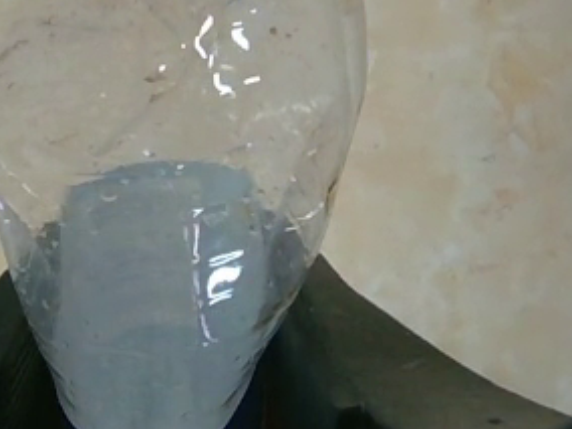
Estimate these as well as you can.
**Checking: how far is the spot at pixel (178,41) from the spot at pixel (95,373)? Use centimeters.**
Approx. 3.7 centimeters

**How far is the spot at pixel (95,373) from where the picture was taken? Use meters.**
Approx. 0.094 meters

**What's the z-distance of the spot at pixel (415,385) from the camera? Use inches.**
Approx. 3.3 inches

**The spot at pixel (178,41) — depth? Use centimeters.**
Approx. 8.8 centimeters

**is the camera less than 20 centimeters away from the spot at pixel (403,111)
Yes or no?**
No

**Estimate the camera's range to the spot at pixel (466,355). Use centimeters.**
Approx. 32.3 centimeters

